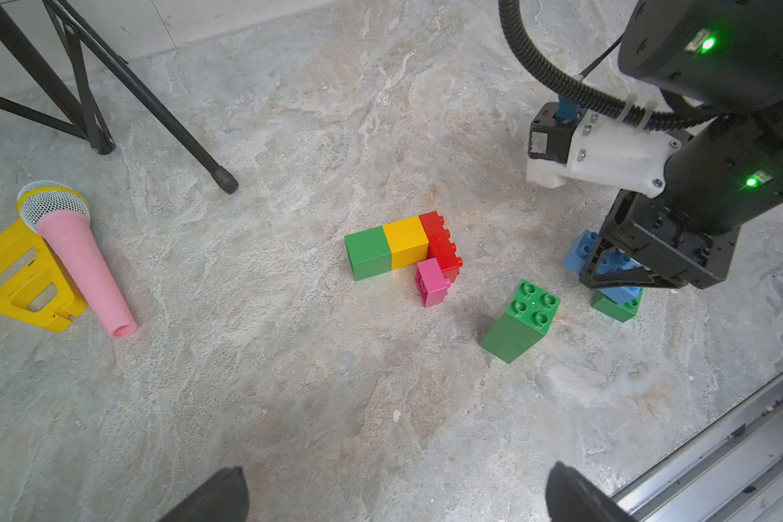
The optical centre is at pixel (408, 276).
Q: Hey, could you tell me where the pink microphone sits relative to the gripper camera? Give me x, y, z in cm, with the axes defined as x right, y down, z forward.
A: -29.5, -2.9, 30.0
